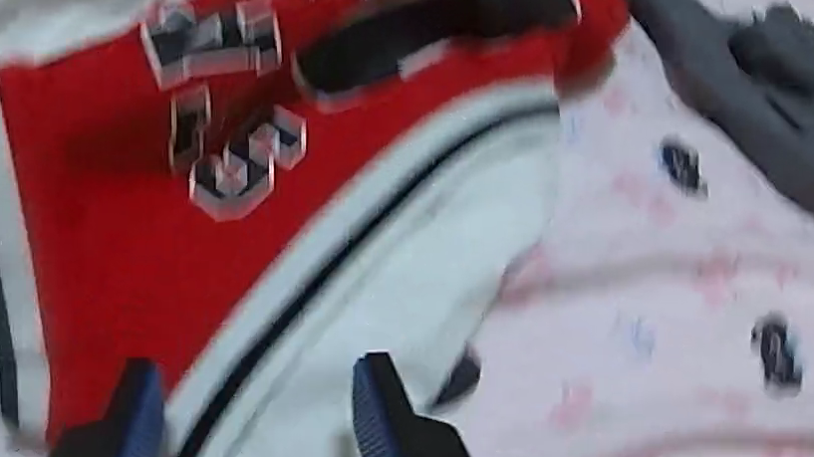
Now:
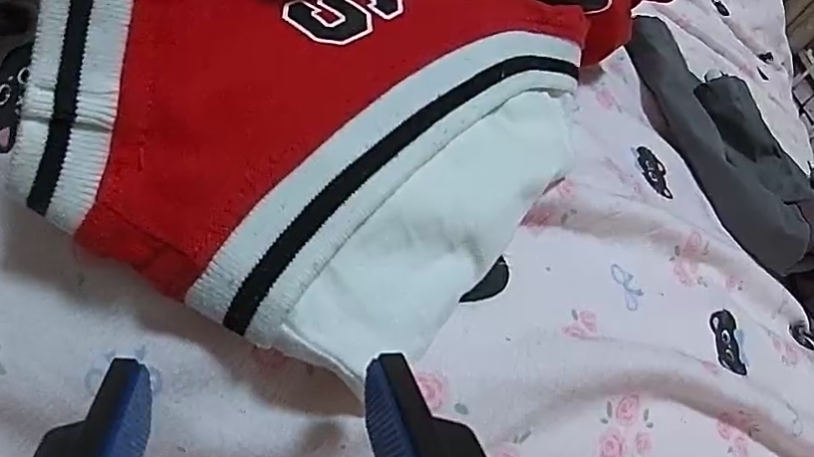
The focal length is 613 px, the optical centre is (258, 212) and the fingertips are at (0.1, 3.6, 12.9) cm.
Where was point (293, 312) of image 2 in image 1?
out of view
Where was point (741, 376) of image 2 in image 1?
[792, 393]
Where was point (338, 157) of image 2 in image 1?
[242, 338]
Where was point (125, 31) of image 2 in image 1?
[32, 276]
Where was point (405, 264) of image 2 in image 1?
[331, 414]
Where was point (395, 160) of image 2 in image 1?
[302, 324]
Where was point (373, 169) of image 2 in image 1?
[278, 341]
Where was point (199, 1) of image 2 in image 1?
[91, 224]
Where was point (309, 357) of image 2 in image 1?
out of view
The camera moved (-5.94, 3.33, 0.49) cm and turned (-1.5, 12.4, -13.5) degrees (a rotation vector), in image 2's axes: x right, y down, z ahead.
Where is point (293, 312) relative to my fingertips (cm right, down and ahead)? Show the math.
Same point in image 1: out of view, so can't triangulate
Estimated depth ≈ 12.6 cm
Right of the camera = (x − centre x) × depth ÷ focal length = (293 − 258) × 12.6 ÷ 613 = 0.7 cm
Down from the camera = (y − centre y) × depth ÷ focal length = (312 − 212) × 12.6 ÷ 613 = 2.1 cm
From the fingertips = (right, down, depth) − fingertips = (0.7, 2.1, 12.6) − (0.1, 3.6, 12.9) = (0.6, -1.5, -0.3) cm
Between the fingers? maybe
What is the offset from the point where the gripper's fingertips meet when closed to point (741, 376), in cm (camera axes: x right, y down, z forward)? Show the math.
Same point in image 1: (792, 393)
Lens distortion: large, but it mostly cancels out here
With the camera's turn undone = (792, 393) rotated by (1.5, -12.4, 13.5) degrees = (546, 441)
Disparity in x = 546 − 741 = -195 px
Pixels from centre = 546 − 258 = 288 px
Depth = (focal length × move right − pixels from centre × move ahead) ÷ disparity = (613 × (-5.94) − 288 × 0.49) ÷ (-195) = (-3641.22 − 141.12) ÷ (-195) = -3782.34 ÷ (-195) = 19.4 cm
Right of the camera ≈ 20.7 cm
Down from the camera ≈ 7.0 cm
From the fingertips = (right, down, depth) − fingertips = (20.7, 7.0, 19.4) − (0.1, 3.6, 12.9) = (20.6, 3.4, 6.5) cm
Between the fingers? no
